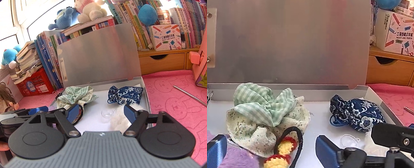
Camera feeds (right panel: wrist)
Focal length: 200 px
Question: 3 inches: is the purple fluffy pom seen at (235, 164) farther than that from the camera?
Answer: yep

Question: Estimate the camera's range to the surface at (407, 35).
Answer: 17.2 inches

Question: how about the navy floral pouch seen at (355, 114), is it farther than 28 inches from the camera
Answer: nope

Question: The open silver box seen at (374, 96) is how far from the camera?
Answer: 14.0 inches

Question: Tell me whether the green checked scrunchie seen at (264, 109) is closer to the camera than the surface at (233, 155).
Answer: nope

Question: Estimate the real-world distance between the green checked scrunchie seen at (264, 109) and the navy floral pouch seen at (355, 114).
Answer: 5.7 inches

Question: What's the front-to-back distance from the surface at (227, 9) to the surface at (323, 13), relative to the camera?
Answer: 2.3 inches

